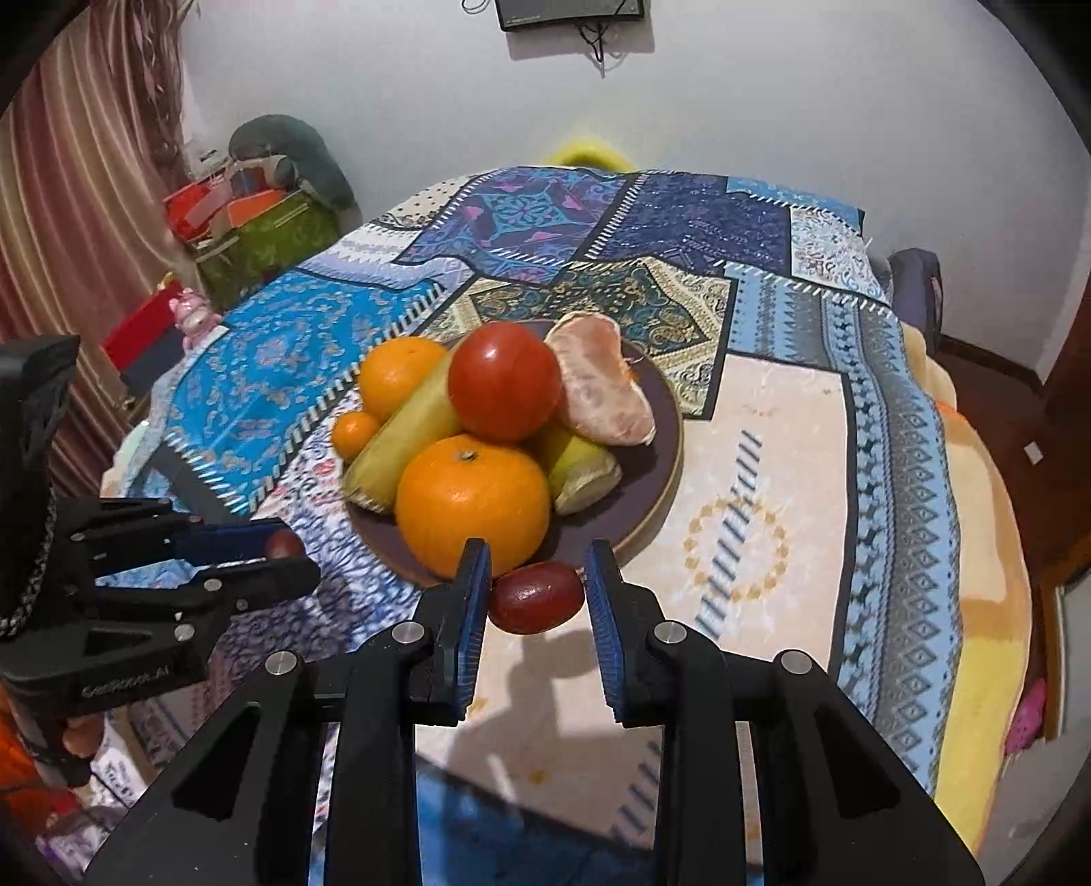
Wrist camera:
the tomato at (505, 373)_width	0.046 m
depth reading for the tomato at (505, 373)	0.157 m
nearer item, the brown plate at (626, 518) vs the small orange at (464, 487)	the small orange
the peeled citrus segment at (604, 404) range from camera	0.181 m
